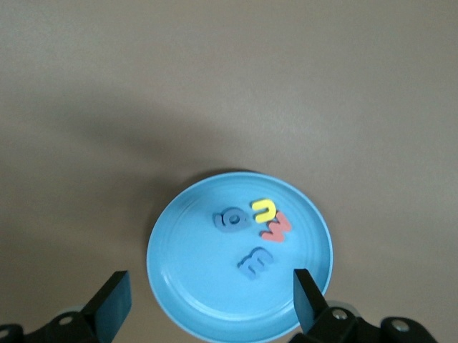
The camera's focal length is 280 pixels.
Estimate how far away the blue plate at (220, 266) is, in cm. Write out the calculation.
Actual size ≈ 19.6 cm
Edge pixels: (147, 257), (332, 257)
Size in pixels = 332 - 147 = 185 px
Depth = focal length * actual size / size in pixels = 280 * 19.6 / 185 = 29.7 cm
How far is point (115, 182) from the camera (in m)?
0.299
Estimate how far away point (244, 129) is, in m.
0.294
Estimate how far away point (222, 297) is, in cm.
31.6
